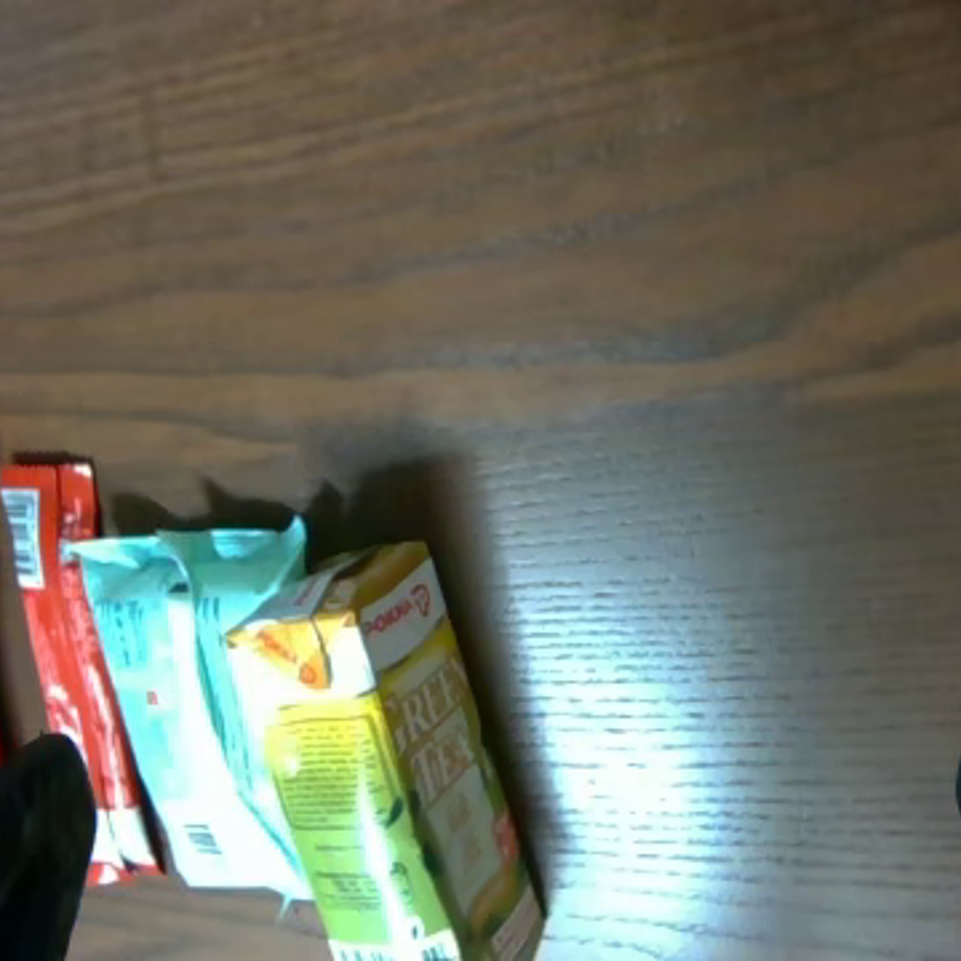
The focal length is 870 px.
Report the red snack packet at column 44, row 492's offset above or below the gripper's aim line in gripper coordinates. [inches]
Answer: Down by 2 in
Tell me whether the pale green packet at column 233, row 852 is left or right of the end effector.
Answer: Left
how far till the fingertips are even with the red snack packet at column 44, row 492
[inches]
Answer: ~7 in
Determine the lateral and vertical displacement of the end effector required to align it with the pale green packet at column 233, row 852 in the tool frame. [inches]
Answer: Left by 3 in and down by 6 in
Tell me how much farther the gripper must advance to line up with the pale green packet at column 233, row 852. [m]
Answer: ~0.13 m
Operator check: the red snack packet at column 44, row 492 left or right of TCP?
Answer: Left
